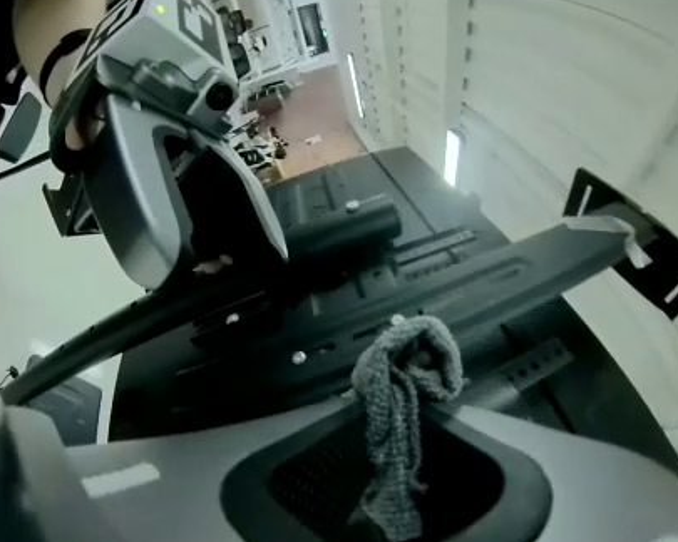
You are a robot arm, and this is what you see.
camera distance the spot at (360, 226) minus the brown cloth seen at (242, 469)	not in view
the spot at (184, 126) depth	5.5 inches
camera range to the spot at (472, 311)	7.4 inches
grey cloth pixel	(404, 378)
